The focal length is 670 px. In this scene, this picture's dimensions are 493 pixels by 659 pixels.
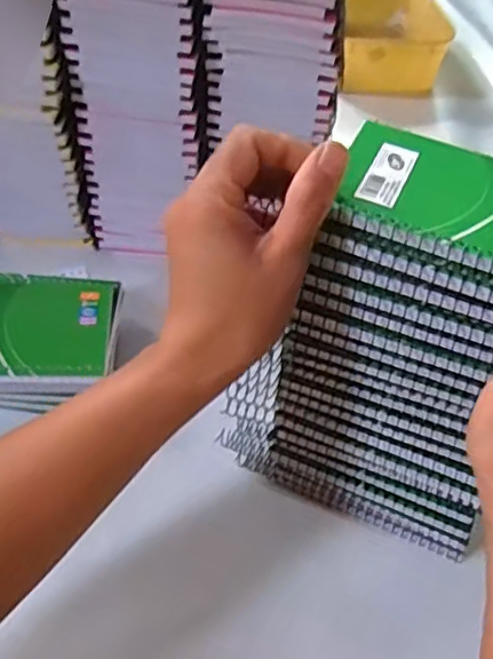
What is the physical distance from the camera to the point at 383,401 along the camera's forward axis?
1.195ft

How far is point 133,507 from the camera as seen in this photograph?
43.9 cm

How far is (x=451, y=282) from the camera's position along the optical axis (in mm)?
300

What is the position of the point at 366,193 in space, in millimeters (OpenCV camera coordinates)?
(56, -63, 317)

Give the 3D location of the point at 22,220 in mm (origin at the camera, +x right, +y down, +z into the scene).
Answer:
(-192, -93, 577)

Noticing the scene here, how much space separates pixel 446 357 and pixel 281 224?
0.104 metres

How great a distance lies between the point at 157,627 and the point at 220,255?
22.8 centimetres

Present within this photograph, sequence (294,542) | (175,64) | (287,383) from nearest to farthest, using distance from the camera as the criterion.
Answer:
(287,383) → (294,542) → (175,64)

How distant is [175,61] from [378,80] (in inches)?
15.61

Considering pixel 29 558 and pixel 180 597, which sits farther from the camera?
pixel 180 597

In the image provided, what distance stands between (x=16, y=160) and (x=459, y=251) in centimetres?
37.0

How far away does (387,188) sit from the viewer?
32.1cm

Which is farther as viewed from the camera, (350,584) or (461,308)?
(350,584)

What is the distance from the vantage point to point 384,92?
2.662ft

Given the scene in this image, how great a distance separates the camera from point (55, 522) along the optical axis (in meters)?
0.293

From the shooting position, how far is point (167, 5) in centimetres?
43.7

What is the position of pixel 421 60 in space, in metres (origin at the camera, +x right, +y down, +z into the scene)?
(0.204, -0.313, 0.788)

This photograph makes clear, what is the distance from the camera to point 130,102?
0.495 m

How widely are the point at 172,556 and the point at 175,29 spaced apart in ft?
1.120

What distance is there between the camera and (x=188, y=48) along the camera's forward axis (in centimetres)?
46.4

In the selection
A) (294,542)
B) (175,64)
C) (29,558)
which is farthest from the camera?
(175,64)

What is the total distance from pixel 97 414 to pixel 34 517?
0.168 feet

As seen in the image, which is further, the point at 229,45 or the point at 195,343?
the point at 229,45
